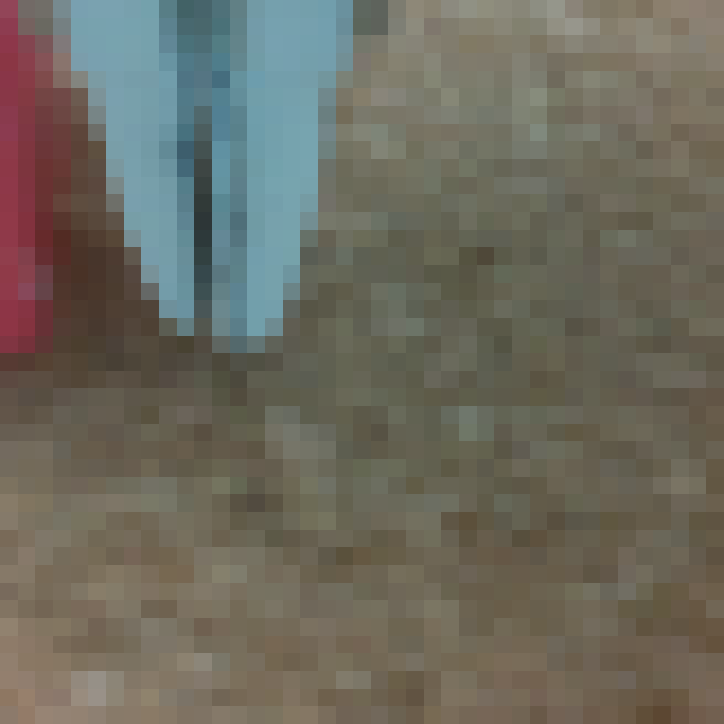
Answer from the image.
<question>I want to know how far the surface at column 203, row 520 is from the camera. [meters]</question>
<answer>0.177</answer>
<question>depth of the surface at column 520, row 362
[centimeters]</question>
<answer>19.1</answer>
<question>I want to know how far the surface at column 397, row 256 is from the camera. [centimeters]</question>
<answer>19.7</answer>
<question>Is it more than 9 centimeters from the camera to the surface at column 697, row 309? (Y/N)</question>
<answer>Y</answer>
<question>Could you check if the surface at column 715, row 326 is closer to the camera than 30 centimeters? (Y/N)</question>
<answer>Y</answer>
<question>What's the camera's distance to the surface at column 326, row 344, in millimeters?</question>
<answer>190</answer>
